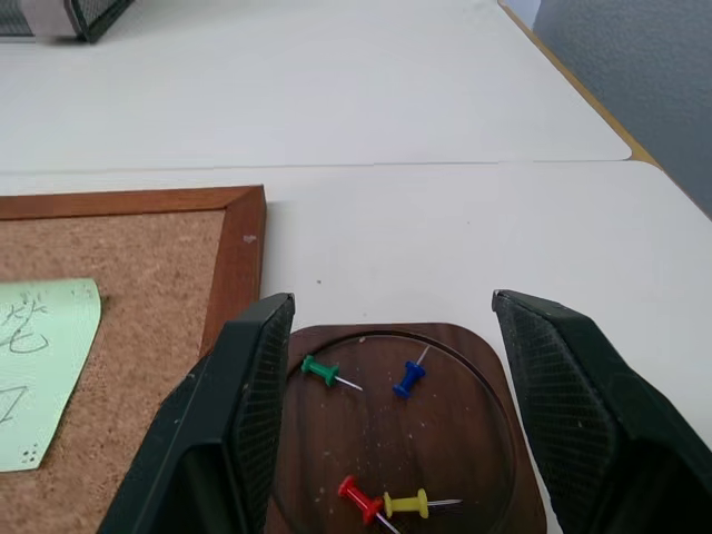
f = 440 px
* **nearer the camera, the small dark tray seen at x=406, y=427 or the surface at x=206, y=298:** The small dark tray seen at x=406, y=427
* **the surface at x=131, y=235 z-depth:** 20.9 centimeters
* **the surface at x=365, y=272 distance from lens:** 21.1 centimeters
* **depth of the surface at x=662, y=196:** 25.9 centimeters
* **foreground pick, the surface at x=471, y=478 vs the surface at x=683, y=80:** The surface at x=471, y=478
* **distance the small dark tray seen at x=406, y=427 to the surface at x=683, y=80:** 45.6 centimeters
* **d(the surface at x=662, y=196, the surface at x=365, y=272):** 19.0 centimeters
